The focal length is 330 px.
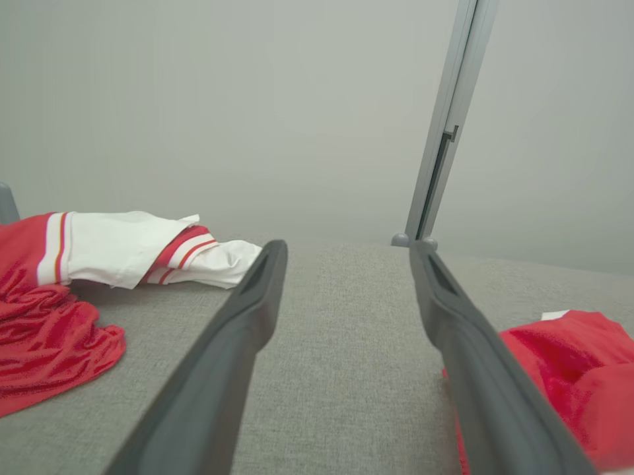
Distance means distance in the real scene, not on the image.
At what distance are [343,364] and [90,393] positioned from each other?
17.5 cm

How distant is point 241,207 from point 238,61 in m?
0.307

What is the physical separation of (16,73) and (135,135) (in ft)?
0.862

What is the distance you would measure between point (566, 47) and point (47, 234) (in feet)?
2.685

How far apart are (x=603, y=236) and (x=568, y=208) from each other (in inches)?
5.00

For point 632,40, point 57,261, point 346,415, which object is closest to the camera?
point 346,415

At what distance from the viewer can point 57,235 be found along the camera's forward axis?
0.971 ft

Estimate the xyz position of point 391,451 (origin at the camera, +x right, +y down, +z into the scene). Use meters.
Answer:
(0.047, 0.136, 0.201)

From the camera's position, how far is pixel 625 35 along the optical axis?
0.508m

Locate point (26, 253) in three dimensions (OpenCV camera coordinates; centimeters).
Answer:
(-23.2, 1.3, 28.0)

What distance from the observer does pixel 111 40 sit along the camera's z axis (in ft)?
2.112

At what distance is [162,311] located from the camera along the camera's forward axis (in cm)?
30.4

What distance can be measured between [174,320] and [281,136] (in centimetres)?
48.8

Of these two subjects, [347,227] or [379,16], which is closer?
[379,16]

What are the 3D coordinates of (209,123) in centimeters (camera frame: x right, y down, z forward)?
(-22.1, -23.9, 69.5)

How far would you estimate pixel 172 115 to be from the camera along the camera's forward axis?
698 mm

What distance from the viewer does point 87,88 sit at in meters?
0.692

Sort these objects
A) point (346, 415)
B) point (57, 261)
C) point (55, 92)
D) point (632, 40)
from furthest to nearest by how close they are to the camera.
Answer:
point (55, 92) > point (632, 40) > point (57, 261) > point (346, 415)

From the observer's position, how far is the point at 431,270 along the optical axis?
0.087 metres

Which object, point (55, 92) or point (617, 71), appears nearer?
point (617, 71)

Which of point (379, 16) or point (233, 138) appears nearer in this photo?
point (379, 16)

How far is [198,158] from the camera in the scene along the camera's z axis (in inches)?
28.93

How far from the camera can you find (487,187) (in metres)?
0.682
